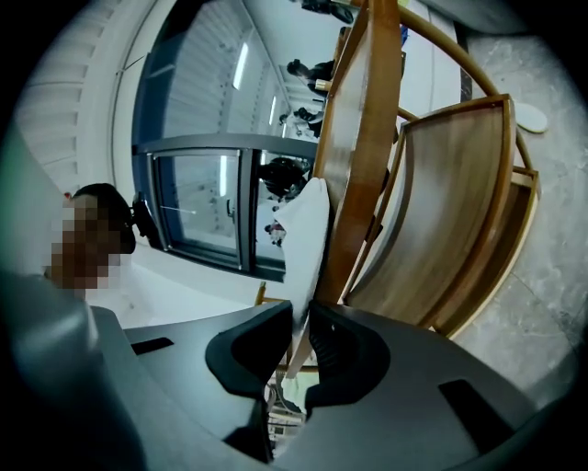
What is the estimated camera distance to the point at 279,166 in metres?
0.75

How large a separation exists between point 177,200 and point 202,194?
0.891 feet

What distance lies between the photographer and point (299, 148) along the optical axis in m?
0.61

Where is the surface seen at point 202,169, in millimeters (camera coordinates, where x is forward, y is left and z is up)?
(759, 627, 429)

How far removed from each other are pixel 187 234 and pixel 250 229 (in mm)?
651

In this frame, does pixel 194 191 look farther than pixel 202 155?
Yes

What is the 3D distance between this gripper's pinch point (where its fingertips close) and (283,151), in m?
0.69

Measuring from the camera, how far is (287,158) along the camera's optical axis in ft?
2.37

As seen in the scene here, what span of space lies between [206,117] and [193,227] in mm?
913

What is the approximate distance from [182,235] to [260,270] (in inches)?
31.36

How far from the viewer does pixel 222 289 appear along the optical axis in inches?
33.62

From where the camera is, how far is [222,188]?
807mm

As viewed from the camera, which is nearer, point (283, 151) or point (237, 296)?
point (283, 151)

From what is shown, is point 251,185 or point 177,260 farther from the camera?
point 177,260

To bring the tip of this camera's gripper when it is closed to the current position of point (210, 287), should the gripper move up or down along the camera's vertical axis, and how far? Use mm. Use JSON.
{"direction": "down", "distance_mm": 309}

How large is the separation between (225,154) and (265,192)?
1.107ft

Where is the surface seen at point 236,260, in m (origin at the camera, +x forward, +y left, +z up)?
(1.043, 0.491, -0.202)

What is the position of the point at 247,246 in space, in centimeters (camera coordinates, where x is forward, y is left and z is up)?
(92.7, 35.1, -8.1)

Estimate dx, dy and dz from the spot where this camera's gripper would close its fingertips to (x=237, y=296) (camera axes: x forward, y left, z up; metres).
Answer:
(0.724, 0.393, -0.350)

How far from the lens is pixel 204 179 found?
0.79 meters

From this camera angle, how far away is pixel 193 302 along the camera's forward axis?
86.6 centimetres

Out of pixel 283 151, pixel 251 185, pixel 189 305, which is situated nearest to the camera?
pixel 283 151

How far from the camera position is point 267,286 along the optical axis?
3.112ft

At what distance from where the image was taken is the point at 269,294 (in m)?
0.89

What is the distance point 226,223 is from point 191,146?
54.5 centimetres

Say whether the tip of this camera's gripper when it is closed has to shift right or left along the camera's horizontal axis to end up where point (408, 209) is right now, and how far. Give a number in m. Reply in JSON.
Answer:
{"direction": "right", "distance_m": 0.278}

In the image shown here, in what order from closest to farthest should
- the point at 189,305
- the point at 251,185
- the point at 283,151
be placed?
the point at 283,151, the point at 251,185, the point at 189,305
